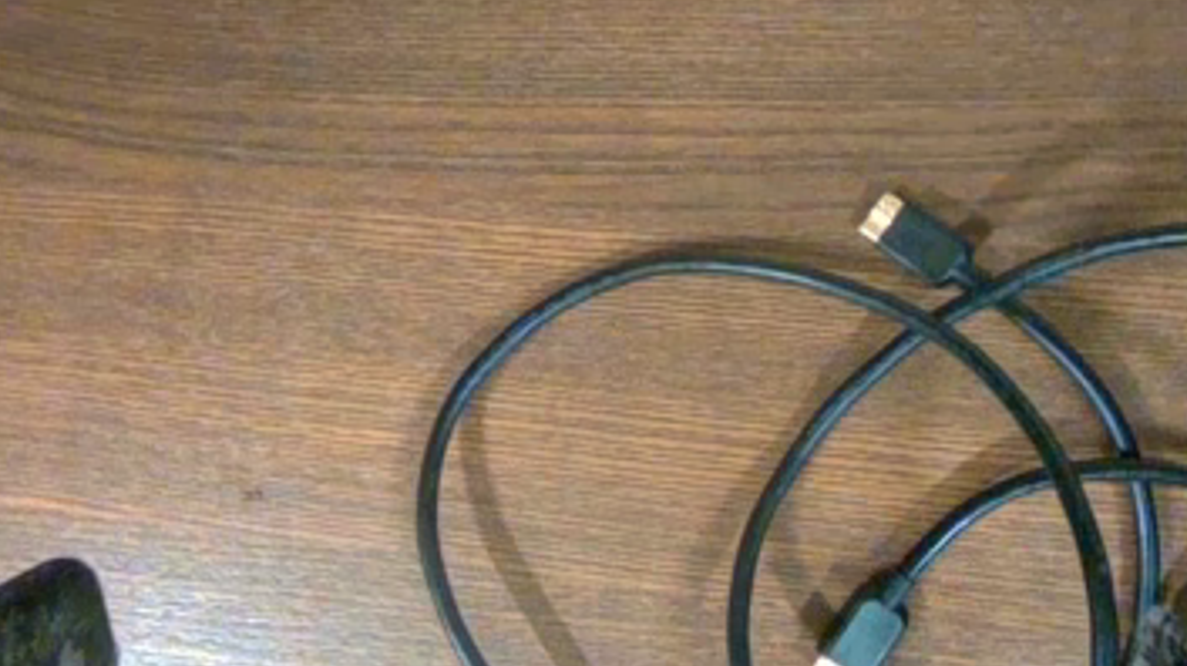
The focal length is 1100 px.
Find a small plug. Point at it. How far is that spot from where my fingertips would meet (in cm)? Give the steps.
Where the fingertips would meet: pixel (644, 631), depth: about 9.5 cm
Small plug: pixel (902, 227), depth: about 28.8 cm
Forward = object depth - fingertip depth = 28.8 - 9.5 = 19.3 cm
Right of the fingertips: about 6.6 cm
Down from the fingertips: about -3.8 cm
Total distance = sqrt(forward^2 + right^2 + down^2) = sqrt(19.3^2 + 6.6^2 + (-3.8)^2) = 20.7 cm
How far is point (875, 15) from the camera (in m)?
0.304
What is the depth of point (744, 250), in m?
0.300
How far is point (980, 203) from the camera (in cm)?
29.2
